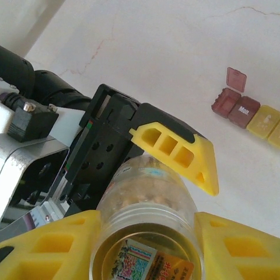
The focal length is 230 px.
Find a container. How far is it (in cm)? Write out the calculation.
Location: (254, 116)
Edge pixels: (251, 131), (265, 105)
Size in pixels = √((265 − 251)² + (131 − 105)²) = 30 px
Physical size ≈ 4.0 cm
Distance = focal length × physical size ÷ size in pixels = 230 × 4.0 ÷ 30 = 30.7 cm
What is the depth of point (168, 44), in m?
0.411
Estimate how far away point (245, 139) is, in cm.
32.3
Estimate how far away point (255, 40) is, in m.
0.347
